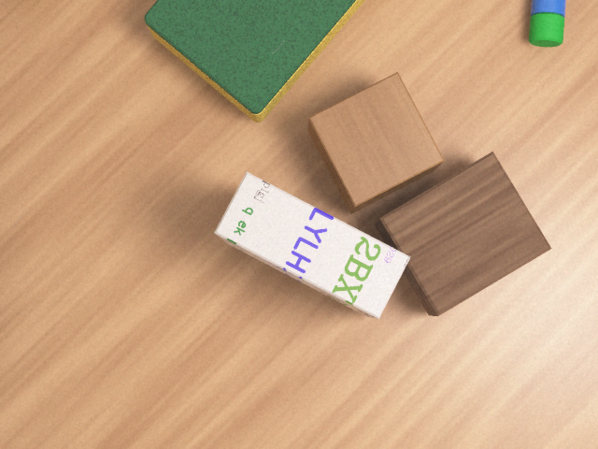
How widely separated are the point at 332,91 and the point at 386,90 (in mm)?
50

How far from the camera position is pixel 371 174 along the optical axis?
1.686 feet

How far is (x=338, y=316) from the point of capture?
55.4 centimetres

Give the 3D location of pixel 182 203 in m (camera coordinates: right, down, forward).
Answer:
(-0.055, -0.010, 0.558)

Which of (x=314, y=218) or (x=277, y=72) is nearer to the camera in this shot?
(x=314, y=218)

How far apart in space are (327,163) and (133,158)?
0.094 meters

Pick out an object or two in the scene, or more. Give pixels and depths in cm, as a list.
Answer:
- box [311, 246]: 47.1 cm

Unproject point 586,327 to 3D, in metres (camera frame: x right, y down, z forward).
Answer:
(0.135, 0.049, 0.553)

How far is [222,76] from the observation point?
530 mm

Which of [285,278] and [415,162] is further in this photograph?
[285,278]

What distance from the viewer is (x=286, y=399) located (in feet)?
1.809

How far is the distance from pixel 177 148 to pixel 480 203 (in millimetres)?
147

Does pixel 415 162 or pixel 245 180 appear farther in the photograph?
pixel 415 162

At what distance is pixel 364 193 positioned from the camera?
51.3 cm

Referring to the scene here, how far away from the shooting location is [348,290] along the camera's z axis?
0.469 m

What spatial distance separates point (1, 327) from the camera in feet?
1.817

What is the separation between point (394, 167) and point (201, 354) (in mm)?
129

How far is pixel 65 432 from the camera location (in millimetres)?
551
